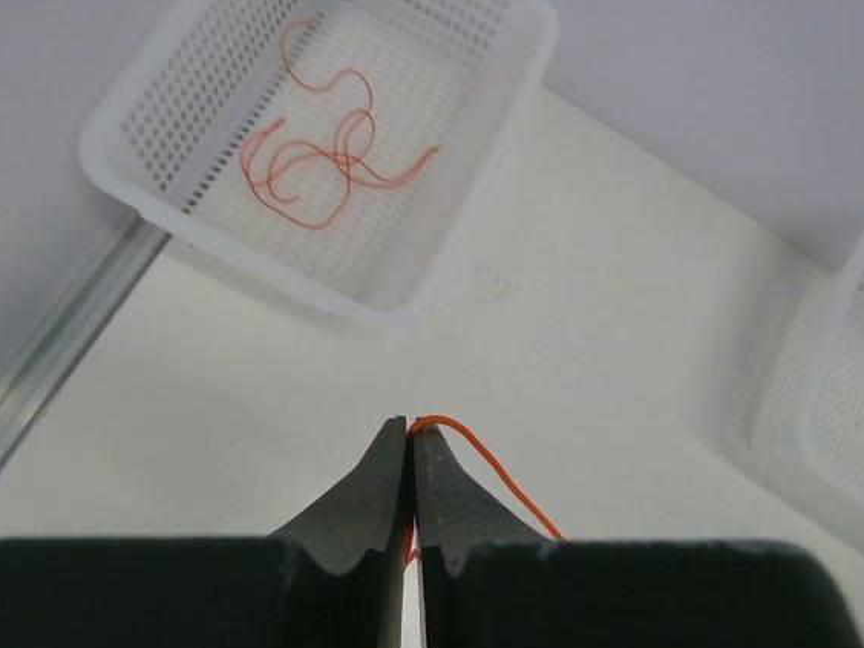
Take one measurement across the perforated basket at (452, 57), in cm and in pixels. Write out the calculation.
Actual span ≈ 26.3 cm
Edges: (168, 17), (484, 180)
Span in the image = sqrt((484 - 168)^2 + (180 - 17)^2) = 356 px
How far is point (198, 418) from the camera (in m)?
0.475
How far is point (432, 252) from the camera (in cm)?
45.9
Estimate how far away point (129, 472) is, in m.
0.454
